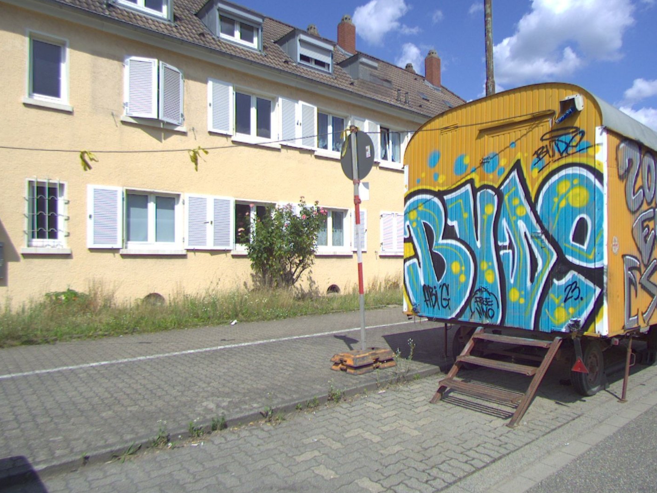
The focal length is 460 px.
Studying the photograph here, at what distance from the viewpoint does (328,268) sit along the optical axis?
553 inches

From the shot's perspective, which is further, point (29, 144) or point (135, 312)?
point (29, 144)

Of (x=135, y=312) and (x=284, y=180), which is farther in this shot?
(x=284, y=180)

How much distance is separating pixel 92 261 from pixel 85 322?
2481 millimetres

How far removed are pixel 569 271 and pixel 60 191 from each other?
9.77 m

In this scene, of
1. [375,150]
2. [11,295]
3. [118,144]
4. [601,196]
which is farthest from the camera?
[118,144]

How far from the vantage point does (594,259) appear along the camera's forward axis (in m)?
4.15

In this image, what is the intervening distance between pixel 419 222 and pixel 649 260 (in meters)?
2.53

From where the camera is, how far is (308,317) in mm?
9850

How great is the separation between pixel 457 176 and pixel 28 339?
664 cm

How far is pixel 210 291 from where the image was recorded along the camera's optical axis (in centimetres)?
1159

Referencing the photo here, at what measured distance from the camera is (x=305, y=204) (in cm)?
1345

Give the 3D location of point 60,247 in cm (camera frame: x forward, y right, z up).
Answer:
(966, -553, -3)

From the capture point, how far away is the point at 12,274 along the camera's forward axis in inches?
362

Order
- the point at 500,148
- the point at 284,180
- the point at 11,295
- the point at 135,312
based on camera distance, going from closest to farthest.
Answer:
the point at 500,148 → the point at 135,312 → the point at 11,295 → the point at 284,180

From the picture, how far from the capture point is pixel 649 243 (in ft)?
15.4

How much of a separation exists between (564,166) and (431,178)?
1.62m

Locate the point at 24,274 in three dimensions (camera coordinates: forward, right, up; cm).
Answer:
(931, -603, -54)

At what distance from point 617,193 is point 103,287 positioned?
31.9ft

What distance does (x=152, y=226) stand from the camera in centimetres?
1103

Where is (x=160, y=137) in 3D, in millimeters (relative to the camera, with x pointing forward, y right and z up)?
(11034, -3982, 2473)

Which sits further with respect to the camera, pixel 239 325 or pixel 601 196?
pixel 239 325

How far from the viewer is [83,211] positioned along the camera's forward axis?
997 centimetres
